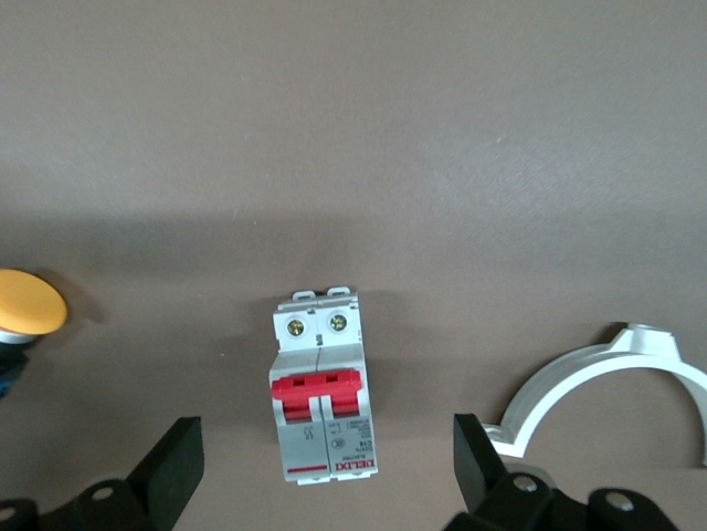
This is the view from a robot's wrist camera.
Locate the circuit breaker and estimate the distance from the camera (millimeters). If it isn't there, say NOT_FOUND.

(323, 387), 145 mm

